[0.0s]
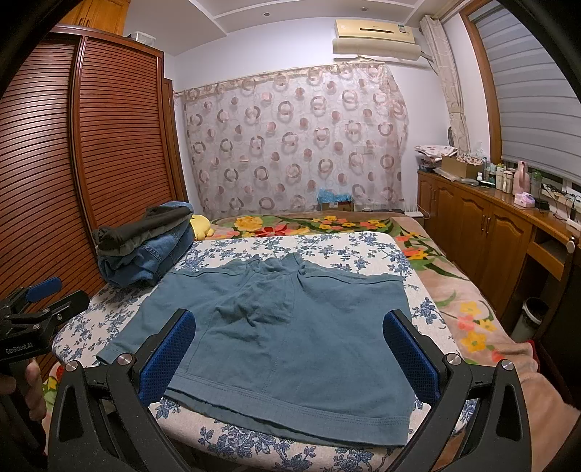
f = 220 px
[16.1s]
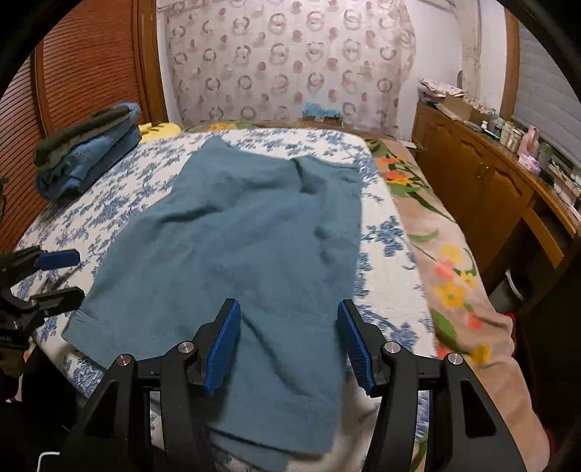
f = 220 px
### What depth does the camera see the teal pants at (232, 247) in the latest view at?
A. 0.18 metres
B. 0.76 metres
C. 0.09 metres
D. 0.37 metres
A

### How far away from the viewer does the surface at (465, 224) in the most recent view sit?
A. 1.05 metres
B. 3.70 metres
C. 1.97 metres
A

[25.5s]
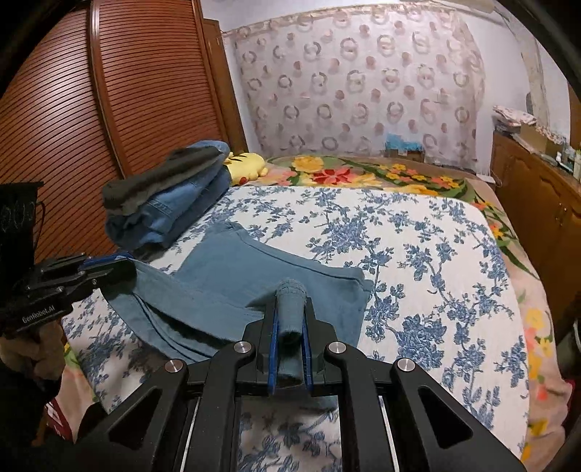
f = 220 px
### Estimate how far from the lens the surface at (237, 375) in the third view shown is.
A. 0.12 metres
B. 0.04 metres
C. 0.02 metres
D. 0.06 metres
D

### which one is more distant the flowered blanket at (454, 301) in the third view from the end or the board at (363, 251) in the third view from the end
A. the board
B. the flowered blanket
B

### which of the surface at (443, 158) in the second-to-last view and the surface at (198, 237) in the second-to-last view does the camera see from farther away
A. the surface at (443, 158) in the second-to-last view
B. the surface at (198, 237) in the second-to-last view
A

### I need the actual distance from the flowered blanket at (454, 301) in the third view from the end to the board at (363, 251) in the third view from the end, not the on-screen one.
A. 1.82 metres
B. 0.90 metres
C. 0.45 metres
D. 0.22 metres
C

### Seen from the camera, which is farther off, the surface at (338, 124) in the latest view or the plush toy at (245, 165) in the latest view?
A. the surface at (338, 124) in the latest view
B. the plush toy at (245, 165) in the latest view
A

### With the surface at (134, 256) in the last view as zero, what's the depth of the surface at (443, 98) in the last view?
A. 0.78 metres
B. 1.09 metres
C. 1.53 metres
A

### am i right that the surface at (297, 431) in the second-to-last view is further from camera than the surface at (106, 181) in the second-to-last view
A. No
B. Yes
A

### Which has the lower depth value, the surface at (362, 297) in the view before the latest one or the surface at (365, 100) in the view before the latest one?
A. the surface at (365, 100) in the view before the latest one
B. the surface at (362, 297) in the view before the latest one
B

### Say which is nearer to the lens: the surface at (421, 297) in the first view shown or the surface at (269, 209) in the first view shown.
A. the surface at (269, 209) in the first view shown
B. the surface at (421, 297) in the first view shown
B

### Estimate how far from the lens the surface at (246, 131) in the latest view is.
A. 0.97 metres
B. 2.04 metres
B

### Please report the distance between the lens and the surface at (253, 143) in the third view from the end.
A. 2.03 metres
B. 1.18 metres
A

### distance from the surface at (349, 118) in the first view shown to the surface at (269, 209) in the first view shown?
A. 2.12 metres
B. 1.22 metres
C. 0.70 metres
B

